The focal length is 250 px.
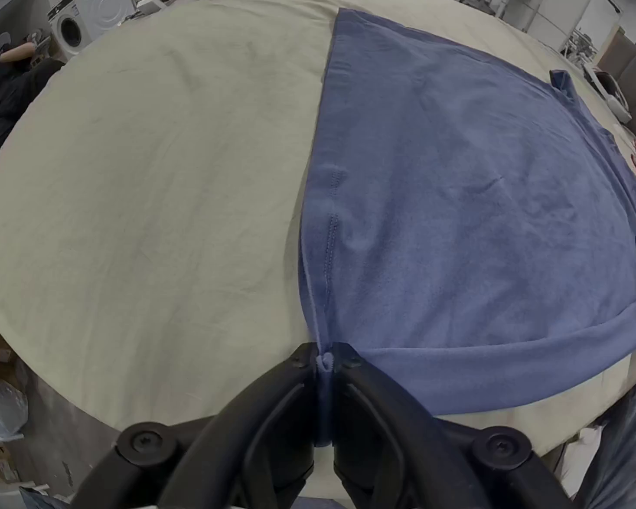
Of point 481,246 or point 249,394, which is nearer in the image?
point 249,394

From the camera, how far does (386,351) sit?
131mm

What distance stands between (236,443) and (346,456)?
57 millimetres

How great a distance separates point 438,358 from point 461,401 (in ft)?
0.127

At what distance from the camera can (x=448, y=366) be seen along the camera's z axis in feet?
0.422

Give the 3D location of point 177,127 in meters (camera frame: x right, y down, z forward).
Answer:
(-0.120, -0.106, 0.168)

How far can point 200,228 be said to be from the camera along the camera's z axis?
0.466 ft

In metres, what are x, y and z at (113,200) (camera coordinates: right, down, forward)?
(-0.161, -0.039, 0.146)

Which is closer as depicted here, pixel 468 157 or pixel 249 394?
pixel 249 394

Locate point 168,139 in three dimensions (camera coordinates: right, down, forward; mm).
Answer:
(-124, -92, 164)

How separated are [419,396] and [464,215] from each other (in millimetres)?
125

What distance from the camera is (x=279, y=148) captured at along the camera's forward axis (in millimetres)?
161

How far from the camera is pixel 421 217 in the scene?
0.151 m

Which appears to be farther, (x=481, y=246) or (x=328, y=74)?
(x=328, y=74)

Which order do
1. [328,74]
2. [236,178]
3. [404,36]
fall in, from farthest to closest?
1. [404,36]
2. [328,74]
3. [236,178]

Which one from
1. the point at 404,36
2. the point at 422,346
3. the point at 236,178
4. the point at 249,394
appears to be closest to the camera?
the point at 249,394

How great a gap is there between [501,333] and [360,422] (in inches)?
5.00

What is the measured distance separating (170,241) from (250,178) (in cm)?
6.7

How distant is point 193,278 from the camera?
0.137m

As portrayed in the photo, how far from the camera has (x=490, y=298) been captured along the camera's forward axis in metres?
0.139

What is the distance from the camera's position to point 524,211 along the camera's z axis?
0.510ft

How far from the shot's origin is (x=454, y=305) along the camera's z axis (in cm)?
13.8

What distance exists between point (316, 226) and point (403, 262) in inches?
2.24
